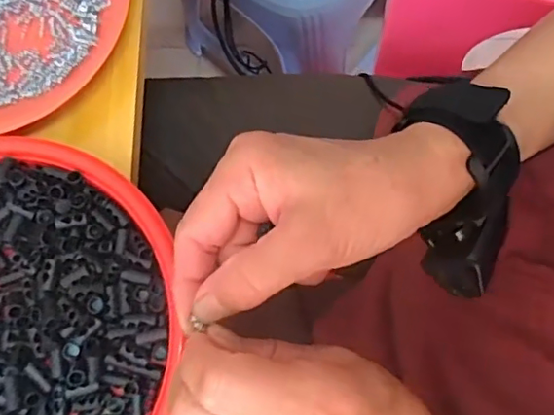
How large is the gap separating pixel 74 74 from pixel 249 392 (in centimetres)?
27.2

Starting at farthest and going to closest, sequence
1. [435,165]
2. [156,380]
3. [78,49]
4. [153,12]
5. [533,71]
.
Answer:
[153,12], [78,49], [156,380], [533,71], [435,165]

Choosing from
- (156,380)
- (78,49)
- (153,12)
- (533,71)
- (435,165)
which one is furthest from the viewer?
(153,12)

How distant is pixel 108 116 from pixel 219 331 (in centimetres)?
22.2

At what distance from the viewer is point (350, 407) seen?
0.713ft

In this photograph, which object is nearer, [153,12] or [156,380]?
[156,380]

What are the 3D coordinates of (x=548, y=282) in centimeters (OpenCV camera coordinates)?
(14.0, 3.8, 28.8)

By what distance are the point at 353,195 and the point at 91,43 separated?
251 mm

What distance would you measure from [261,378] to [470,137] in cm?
13.4

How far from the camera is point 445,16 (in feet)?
1.439

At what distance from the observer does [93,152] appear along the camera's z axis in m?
0.407

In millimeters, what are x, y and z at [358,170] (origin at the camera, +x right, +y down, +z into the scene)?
(34, -15, 231)

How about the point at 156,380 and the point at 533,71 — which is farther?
the point at 156,380

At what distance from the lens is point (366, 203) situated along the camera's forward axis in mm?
228

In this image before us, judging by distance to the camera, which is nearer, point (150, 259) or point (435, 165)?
point (435, 165)

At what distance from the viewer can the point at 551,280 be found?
287 mm

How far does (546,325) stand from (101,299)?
24.5 centimetres

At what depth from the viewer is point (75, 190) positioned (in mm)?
364

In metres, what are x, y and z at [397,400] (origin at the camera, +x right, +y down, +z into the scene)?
(0.051, 0.080, 0.241)

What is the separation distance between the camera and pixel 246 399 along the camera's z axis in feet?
0.678

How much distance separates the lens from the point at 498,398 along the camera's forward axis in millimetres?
279

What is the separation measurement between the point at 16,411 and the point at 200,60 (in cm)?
72.8

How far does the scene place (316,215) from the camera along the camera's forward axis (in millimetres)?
226
